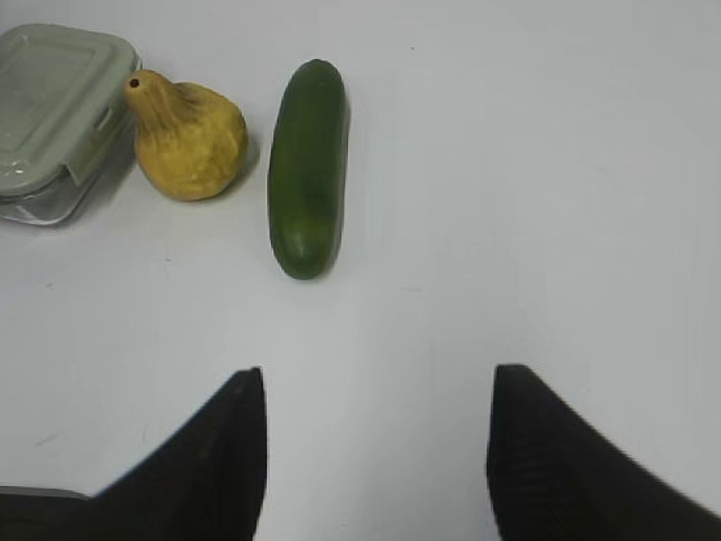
Determine the physical width of the cucumber at 306,176.
5 centimetres
